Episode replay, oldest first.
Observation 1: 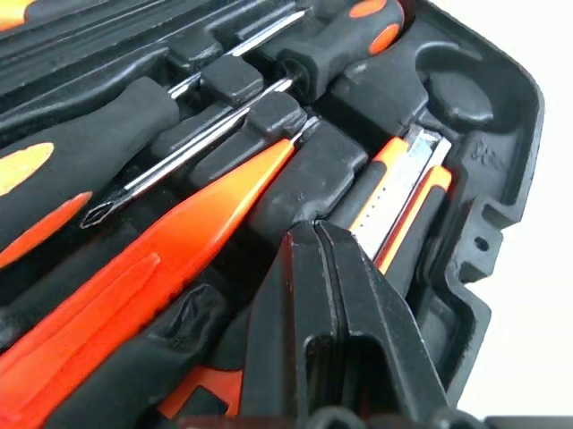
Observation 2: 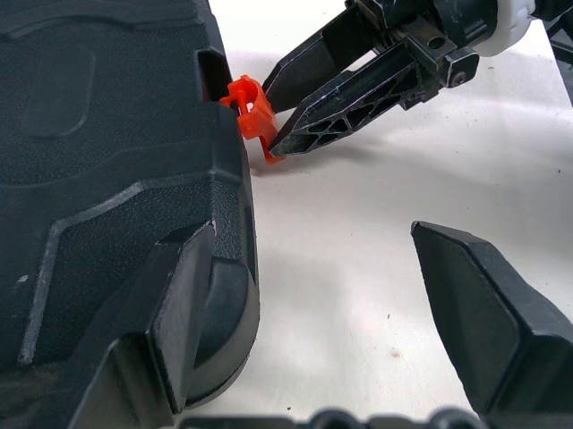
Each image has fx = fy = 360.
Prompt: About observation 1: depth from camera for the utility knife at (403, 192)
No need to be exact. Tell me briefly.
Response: Close to 12 cm.

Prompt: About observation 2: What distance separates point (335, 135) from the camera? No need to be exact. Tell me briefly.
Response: Point (335, 135) sits about 17 cm away.

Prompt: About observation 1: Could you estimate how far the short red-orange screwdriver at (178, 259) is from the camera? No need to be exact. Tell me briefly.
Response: It's about 9 cm away.

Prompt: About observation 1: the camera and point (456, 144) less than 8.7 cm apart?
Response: No.

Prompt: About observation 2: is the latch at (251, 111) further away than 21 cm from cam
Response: No.

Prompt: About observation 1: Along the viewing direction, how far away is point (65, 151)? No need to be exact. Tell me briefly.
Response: 9 cm.

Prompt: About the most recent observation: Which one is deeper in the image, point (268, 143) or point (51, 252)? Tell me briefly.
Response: Point (268, 143) is further away.

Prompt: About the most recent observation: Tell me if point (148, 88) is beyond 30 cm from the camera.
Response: No.

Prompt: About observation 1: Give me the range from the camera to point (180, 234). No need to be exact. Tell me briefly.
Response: 9 cm, roughly.

